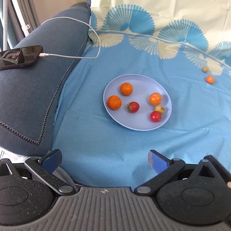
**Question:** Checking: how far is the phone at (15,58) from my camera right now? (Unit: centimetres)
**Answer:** 22.7 centimeters

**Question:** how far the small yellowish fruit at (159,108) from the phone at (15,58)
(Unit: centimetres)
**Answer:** 39.6 centimeters

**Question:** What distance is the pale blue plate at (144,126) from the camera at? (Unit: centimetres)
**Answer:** 33.6 centimeters

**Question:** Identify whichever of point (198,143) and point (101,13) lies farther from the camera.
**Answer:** Point (101,13)

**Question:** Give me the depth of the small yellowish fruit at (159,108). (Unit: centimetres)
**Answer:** 34.7 centimeters

